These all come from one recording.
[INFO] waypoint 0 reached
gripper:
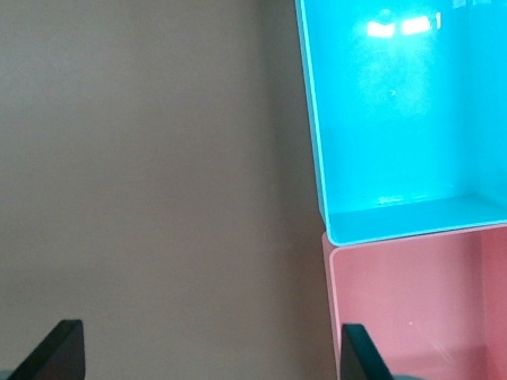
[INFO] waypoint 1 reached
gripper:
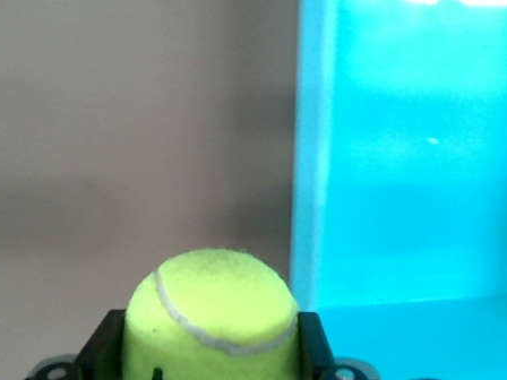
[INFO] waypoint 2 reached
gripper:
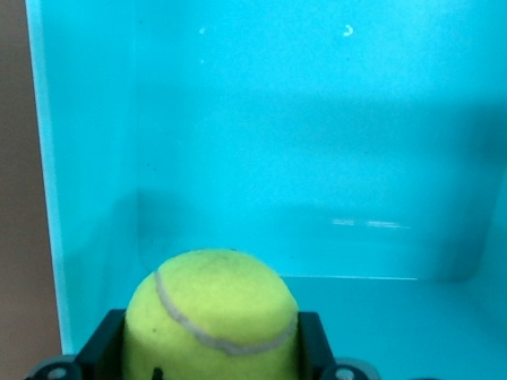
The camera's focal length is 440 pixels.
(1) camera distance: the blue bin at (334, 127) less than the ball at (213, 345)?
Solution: No.
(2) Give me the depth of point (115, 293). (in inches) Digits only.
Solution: 9.1
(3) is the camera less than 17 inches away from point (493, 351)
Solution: Yes.
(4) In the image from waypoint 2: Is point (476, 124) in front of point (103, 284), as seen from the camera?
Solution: No.
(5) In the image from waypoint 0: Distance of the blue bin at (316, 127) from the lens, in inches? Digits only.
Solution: 19.1
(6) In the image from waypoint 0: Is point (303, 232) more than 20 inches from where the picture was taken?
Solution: Yes.
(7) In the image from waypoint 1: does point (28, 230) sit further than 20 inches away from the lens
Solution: No.
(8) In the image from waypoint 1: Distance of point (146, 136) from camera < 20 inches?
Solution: Yes.
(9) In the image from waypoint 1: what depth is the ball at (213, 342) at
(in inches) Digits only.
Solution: 5.0
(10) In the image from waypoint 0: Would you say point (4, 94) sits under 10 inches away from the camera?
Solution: No.
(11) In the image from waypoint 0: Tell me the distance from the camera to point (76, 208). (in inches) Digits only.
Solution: 23.1
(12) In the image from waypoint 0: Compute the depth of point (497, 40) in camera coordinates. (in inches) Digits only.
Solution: 20.2
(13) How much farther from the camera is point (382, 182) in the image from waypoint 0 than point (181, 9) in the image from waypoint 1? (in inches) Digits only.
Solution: 11.9
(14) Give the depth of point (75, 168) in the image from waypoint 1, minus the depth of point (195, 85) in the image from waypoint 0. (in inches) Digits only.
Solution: -9.4
